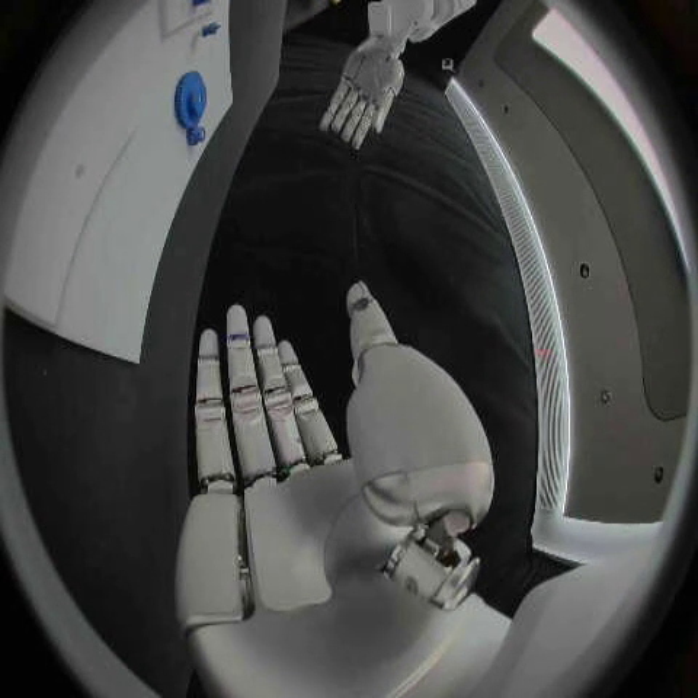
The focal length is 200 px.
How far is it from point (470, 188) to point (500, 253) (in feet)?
1.558

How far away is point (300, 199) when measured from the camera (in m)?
0.629

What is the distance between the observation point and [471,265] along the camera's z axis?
3.110 ft

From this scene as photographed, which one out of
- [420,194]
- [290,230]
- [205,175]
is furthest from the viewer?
[420,194]

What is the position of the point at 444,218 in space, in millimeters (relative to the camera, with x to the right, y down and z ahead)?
(580, -600, 945)

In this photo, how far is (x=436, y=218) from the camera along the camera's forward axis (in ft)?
3.020

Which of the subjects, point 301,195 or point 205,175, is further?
point 301,195

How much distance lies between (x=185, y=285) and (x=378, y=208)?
0.788 meters

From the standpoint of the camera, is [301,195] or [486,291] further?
[486,291]

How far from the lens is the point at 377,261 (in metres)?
0.716

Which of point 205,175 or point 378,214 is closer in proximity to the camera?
point 205,175

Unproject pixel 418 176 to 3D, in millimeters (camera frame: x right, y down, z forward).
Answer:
(445, -824, 947)

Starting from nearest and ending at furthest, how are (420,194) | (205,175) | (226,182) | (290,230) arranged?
(205,175), (226,182), (290,230), (420,194)

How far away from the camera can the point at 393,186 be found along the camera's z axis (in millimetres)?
848

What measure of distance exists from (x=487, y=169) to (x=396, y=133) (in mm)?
1113

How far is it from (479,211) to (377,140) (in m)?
0.839

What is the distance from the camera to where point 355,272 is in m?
0.658

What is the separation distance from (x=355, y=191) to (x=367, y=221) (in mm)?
131

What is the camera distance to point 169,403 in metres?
0.216

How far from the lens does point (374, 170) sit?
82.3 cm

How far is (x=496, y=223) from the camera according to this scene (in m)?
1.146

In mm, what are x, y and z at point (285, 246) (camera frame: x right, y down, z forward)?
(-184, -262, 578)

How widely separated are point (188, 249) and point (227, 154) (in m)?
0.194
